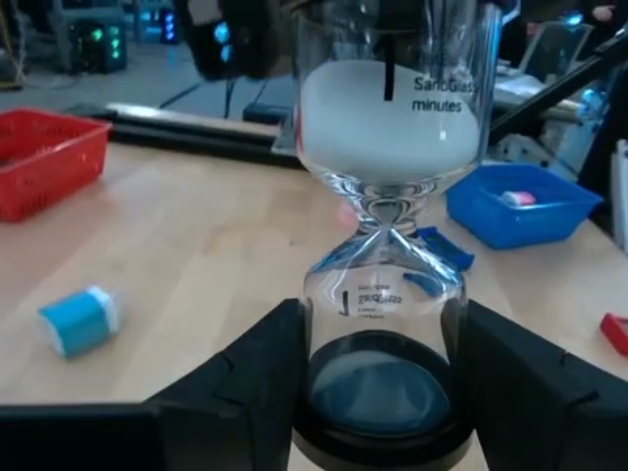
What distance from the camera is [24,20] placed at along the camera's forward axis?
340.6cm

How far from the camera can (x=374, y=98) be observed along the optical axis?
8.5 centimetres

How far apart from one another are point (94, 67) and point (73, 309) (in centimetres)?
429.1

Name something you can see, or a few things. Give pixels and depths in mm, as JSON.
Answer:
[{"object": "black bottom cap", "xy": [323, 393], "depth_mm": 83}]

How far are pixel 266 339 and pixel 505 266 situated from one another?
0.39 m

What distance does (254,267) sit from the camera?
0.37 metres

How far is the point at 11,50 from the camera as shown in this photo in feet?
11.04

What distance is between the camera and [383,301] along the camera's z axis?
0.09m

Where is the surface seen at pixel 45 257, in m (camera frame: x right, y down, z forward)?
(-0.215, 0.017, 0.348)

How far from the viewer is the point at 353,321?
0.09 meters

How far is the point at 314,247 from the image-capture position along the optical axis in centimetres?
40.4

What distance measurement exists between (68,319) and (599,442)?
27.2 cm

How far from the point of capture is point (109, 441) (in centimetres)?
3.6

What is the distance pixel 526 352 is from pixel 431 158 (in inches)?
1.65

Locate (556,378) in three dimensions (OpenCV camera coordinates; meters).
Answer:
(0.037, 0.022, 0.062)

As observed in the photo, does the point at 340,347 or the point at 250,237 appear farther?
the point at 250,237

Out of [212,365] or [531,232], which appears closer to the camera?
[212,365]

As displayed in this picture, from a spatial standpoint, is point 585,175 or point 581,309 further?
point 585,175
